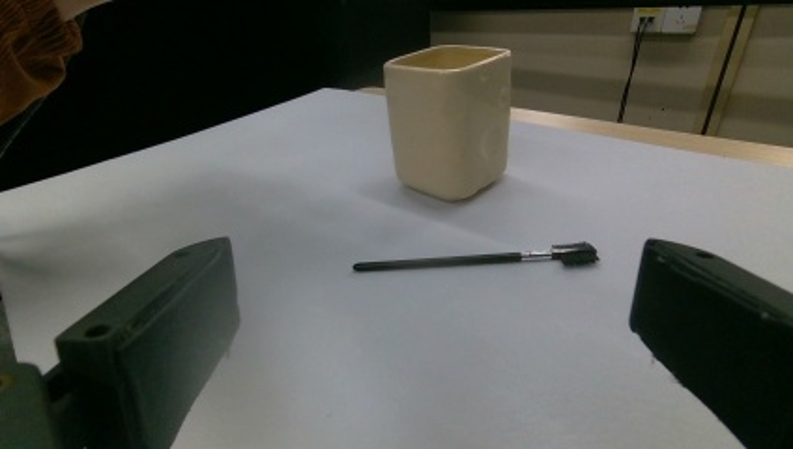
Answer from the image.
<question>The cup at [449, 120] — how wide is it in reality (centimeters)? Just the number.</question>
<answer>9.9</answer>
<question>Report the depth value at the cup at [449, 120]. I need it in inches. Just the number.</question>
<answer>11.7</answer>
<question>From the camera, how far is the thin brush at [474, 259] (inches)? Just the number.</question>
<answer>10.8</answer>
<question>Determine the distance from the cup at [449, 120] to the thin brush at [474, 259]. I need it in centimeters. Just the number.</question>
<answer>10.3</answer>
